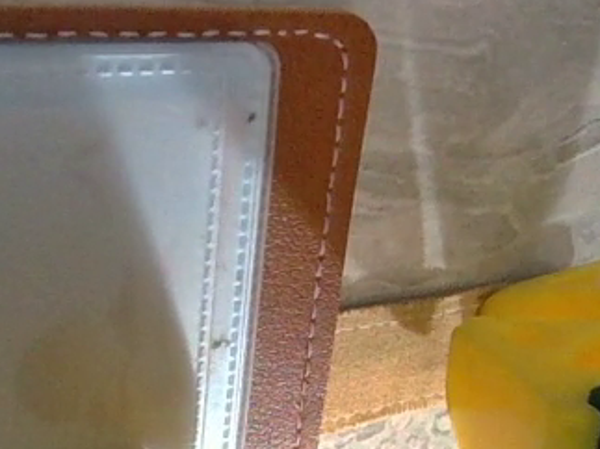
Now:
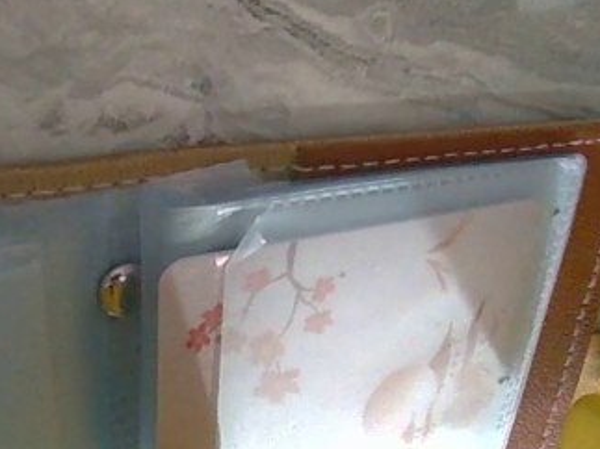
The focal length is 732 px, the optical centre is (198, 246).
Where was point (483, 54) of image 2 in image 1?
out of view
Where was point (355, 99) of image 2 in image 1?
out of view
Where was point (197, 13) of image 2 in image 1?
out of view
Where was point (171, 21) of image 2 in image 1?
out of view
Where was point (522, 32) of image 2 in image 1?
out of view
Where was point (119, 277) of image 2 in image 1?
out of view
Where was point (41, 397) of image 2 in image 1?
out of view
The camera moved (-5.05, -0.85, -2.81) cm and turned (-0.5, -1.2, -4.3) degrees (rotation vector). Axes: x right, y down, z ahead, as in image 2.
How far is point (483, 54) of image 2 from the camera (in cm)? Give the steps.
Same point in image 1: out of view, so can't triangulate
Depth ≈ 9.4 cm
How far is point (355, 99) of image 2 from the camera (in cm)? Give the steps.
Same point in image 1: out of view, so can't triangulate
Depth ≈ 8.9 cm
